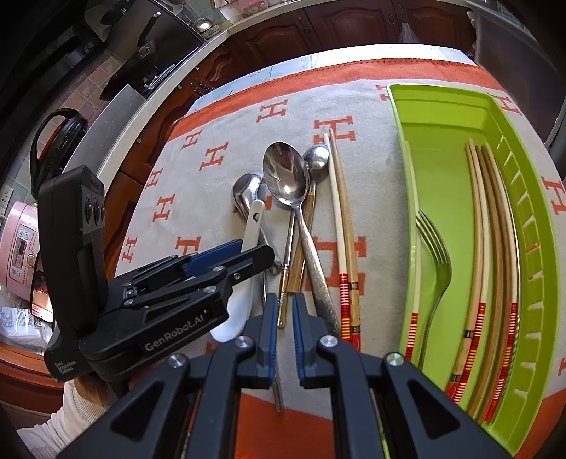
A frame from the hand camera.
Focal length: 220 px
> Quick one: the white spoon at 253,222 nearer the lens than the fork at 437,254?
No.
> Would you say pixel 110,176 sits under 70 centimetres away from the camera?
Yes.
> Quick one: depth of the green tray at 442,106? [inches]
It's about 5.3 inches away.
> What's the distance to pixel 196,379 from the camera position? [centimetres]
Estimated at 6.1 centimetres.
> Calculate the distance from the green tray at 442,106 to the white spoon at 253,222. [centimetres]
Roughly 21.7 centimetres.
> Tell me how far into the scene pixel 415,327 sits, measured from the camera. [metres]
Close to 0.114 metres.
